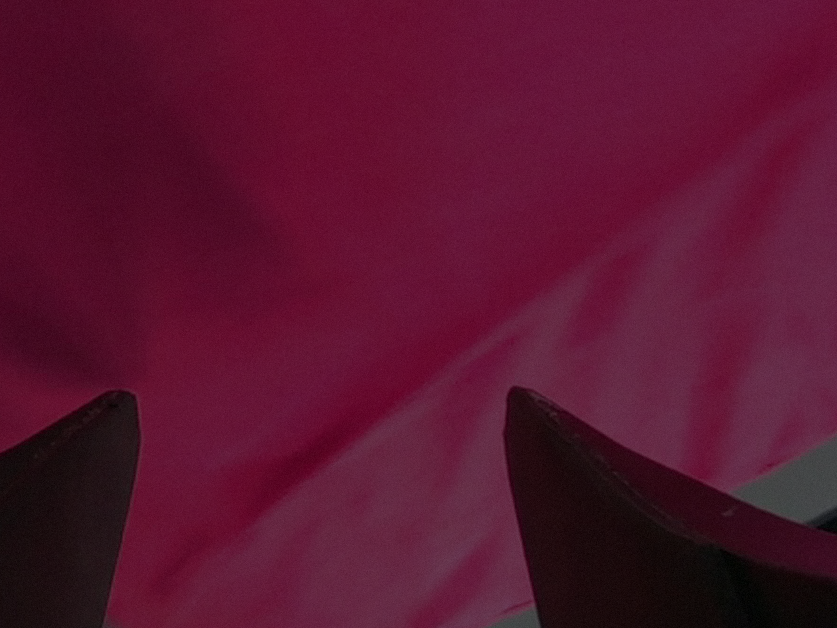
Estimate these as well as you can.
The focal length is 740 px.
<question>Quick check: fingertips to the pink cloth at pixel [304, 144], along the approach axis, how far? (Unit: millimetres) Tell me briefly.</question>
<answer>Approximately 38 mm.</answer>
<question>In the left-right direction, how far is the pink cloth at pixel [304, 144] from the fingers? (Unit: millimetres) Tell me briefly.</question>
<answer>For the pink cloth at pixel [304, 144]: 3 mm to the left.</answer>
